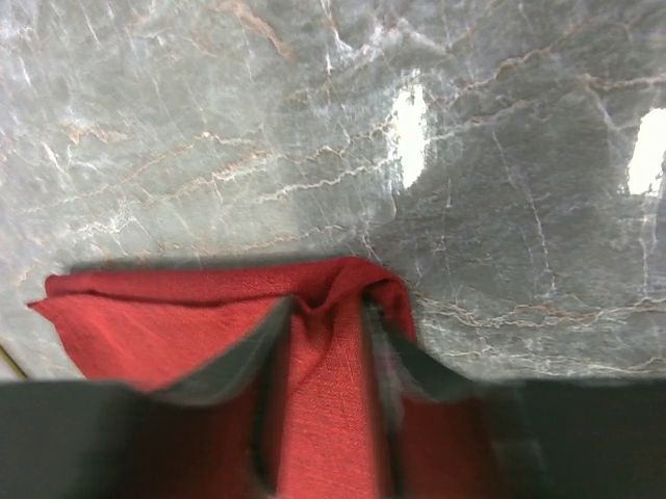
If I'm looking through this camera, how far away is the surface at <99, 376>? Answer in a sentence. From the viewpoint of this photo, the surface at <99, 376> is 28.1 centimetres away.
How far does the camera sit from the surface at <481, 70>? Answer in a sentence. Relative to the camera, the surface at <481, 70> sits at a depth of 10.3 centimetres.
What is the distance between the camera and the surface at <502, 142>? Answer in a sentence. The surface at <502, 142> appears at a camera distance of 10.8 centimetres.
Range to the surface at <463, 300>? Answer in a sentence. Seen from the camera, the surface at <463, 300> lies at a depth of 13.4 centimetres.
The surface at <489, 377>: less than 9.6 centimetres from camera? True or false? False.
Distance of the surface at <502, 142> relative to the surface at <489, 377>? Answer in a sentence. As the crow flies, the surface at <489, 377> to the surface at <502, 142> is 8.2 centimetres.
